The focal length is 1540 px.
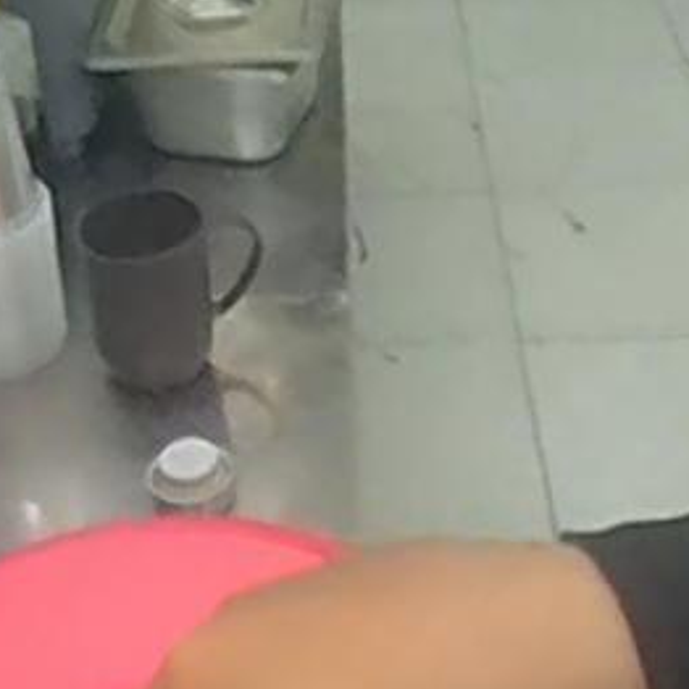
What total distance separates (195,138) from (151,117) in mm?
37

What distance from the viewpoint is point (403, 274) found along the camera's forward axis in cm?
223.1

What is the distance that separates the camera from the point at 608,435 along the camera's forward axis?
2.171 meters

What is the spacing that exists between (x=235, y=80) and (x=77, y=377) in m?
0.253

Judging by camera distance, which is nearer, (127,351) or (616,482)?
(127,351)

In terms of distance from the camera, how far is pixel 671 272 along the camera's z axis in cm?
217.2

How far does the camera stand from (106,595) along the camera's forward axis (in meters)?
0.720

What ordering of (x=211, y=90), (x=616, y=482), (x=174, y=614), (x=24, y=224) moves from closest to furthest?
(x=174, y=614), (x=24, y=224), (x=211, y=90), (x=616, y=482)

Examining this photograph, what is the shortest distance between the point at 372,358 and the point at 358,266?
196 millimetres

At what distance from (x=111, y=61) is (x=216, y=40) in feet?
0.264

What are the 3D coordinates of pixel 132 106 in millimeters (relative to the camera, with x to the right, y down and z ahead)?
(-157, -176, 1125)

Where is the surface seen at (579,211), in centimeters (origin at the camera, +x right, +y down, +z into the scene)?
(35.5, -20.2, 236.3)

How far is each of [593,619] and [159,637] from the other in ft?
1.297

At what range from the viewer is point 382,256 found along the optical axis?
7.514 feet

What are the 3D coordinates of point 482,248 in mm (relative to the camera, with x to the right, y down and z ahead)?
(201, -141, 2269)

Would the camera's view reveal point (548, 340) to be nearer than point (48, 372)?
No

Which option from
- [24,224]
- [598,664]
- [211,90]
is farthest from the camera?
[211,90]

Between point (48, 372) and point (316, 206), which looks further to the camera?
point (316, 206)

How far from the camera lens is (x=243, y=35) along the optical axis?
3.613 ft

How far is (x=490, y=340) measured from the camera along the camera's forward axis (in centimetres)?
208.6

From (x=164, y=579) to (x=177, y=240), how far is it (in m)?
0.249

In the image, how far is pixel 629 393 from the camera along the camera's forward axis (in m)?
2.166

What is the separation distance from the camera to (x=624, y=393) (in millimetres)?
2167
